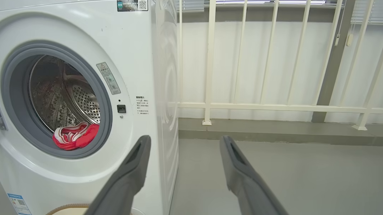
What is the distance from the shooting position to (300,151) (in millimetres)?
1197

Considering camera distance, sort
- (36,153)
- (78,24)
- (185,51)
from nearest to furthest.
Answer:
1. (78,24)
2. (36,153)
3. (185,51)

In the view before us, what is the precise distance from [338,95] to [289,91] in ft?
1.38

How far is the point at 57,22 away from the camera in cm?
40.3

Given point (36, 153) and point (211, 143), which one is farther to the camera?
point (211, 143)

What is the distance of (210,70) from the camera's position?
1350 mm

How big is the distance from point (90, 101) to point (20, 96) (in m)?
0.35

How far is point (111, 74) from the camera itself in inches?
17.16

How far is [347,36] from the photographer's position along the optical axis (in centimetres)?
130.0

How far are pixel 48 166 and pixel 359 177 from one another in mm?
1446

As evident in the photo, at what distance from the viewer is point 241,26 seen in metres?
1.35

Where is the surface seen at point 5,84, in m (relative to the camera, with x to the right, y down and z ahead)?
(-0.532, -0.068, 0.453)

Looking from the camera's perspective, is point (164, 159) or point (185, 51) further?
point (185, 51)

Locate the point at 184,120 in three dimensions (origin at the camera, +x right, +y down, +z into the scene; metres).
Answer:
(-0.064, 0.115, 1.552)

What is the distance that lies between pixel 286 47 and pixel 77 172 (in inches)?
59.91

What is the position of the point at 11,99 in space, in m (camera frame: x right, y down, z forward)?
(-0.535, -0.026, 0.471)

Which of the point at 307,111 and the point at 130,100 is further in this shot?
the point at 307,111

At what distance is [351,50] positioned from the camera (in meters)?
1.32

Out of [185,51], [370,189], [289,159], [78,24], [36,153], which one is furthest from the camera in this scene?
[185,51]

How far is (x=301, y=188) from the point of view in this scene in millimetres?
847

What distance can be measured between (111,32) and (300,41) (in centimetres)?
130.4

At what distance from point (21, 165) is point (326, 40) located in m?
1.92

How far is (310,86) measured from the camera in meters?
1.47
